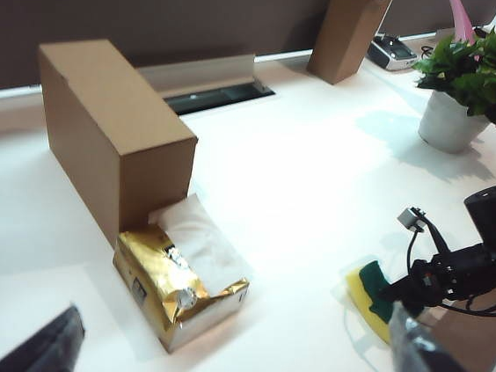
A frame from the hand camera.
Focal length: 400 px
<question>Relative to the TCP, is the tissue pack at (179,280) off to the right? Answer yes or no.</question>
<answer>no</answer>
<question>I want to know how far the tissue pack at (179,280) is from the camera. Answer in centimetres.</question>
<answer>43.4 cm</answer>
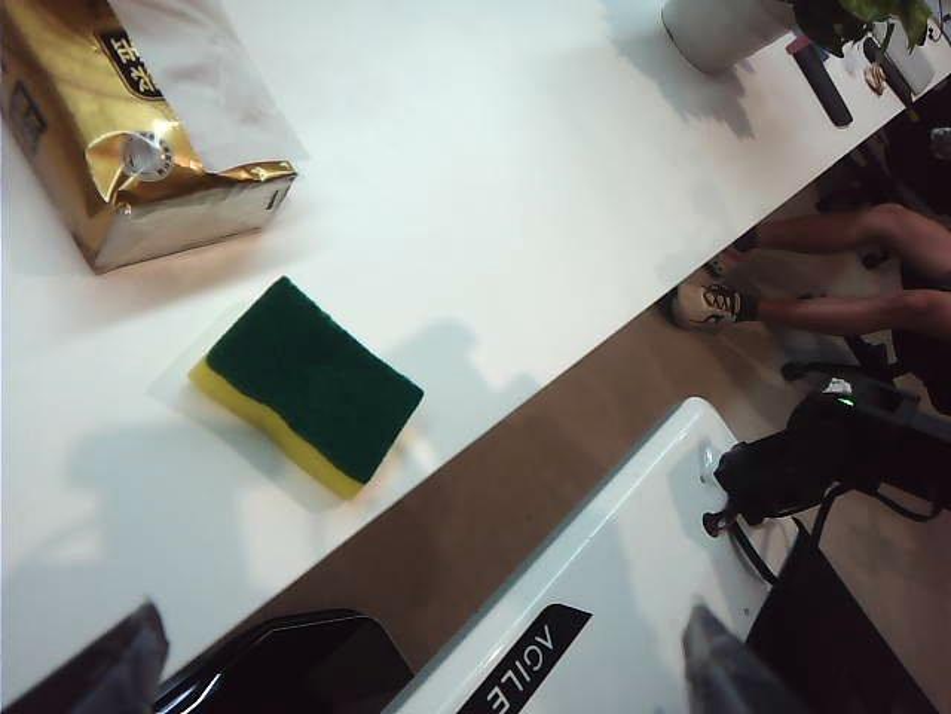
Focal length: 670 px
<question>Relative to the TCP, is the sponge off to the right? Answer yes or no.</question>
<answer>no</answer>
<question>I want to know how far the tissue pack is from the camera. Answer in centimetres.</question>
<answer>30.5 cm</answer>
